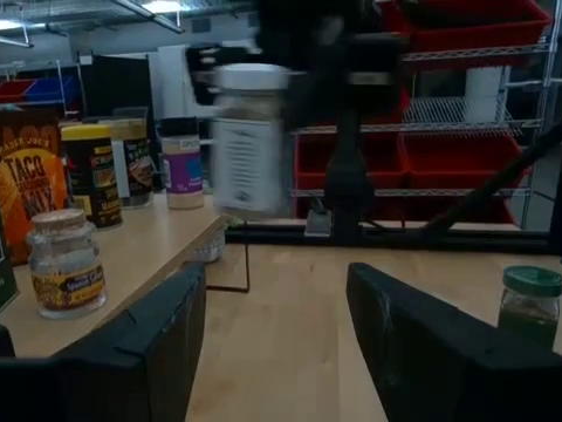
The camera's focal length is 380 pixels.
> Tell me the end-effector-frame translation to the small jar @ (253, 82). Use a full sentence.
The displacement from the fingertips to the small jar @ (253, 82) in the end-effector frame is 0.4 centimeters to the left, 5.2 centimeters up and 16.6 centimeters forward.
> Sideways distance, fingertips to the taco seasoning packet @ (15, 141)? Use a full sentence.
The horizontal offset in the image from the tool tip to the taco seasoning packet @ (15, 141) is 17.7 centimeters to the left.
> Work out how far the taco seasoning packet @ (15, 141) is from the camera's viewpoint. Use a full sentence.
The camera's distance to the taco seasoning packet @ (15, 141) comes out to 27.5 centimeters.
